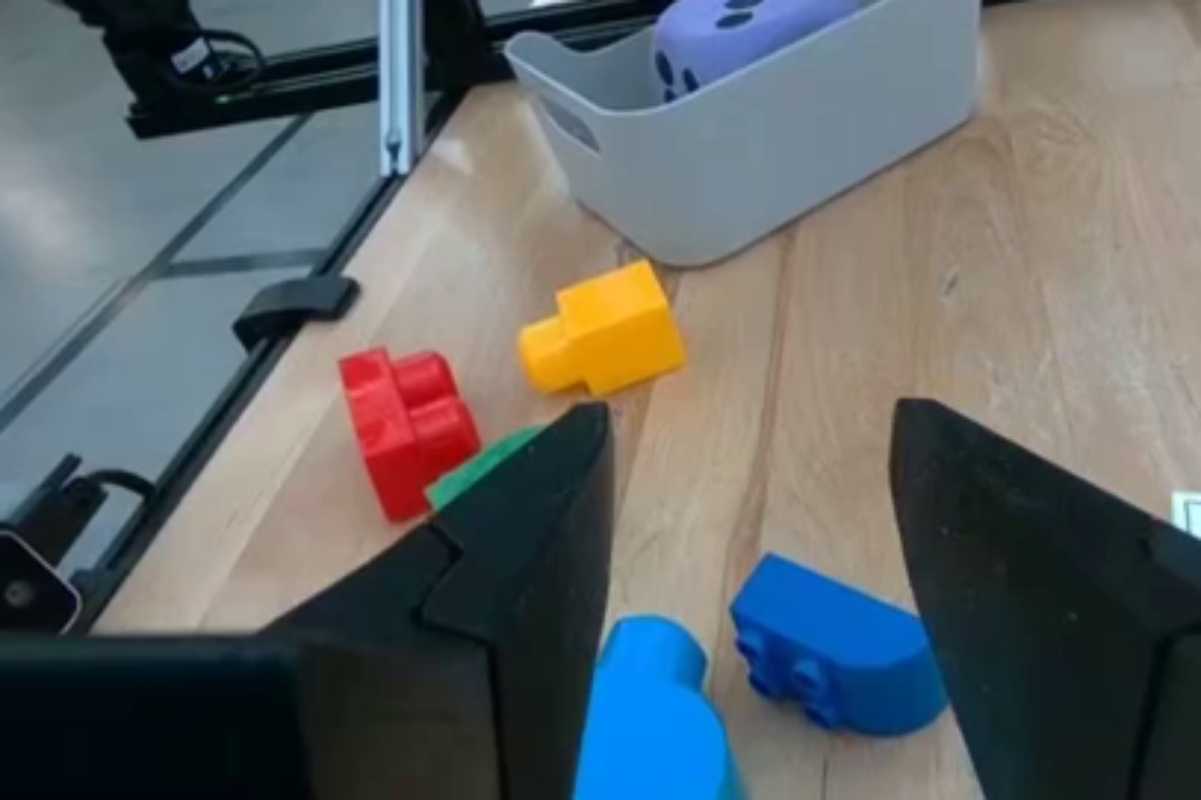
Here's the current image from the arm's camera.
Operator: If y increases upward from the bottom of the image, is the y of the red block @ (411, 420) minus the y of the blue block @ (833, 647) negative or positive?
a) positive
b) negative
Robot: a) positive
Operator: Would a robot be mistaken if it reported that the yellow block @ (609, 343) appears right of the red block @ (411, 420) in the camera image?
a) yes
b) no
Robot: b) no
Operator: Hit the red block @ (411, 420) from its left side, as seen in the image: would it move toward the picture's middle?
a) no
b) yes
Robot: b) yes
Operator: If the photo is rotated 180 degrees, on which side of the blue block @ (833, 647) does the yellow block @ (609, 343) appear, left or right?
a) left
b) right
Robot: b) right
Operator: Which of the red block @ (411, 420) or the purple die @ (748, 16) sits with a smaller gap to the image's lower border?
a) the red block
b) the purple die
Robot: a) the red block
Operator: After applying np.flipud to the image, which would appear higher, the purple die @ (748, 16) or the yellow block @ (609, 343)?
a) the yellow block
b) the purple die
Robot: a) the yellow block
